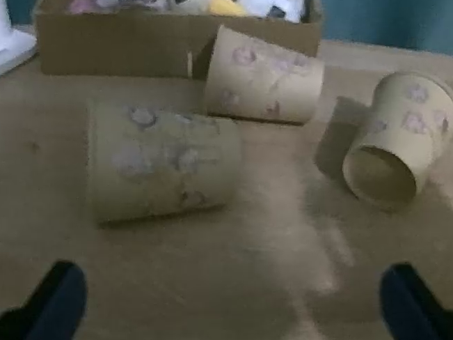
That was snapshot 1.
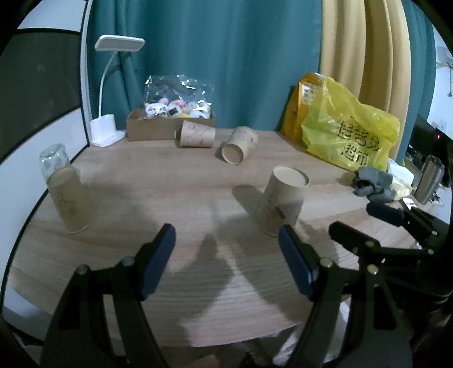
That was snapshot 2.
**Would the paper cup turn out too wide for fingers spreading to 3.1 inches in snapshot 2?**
nope

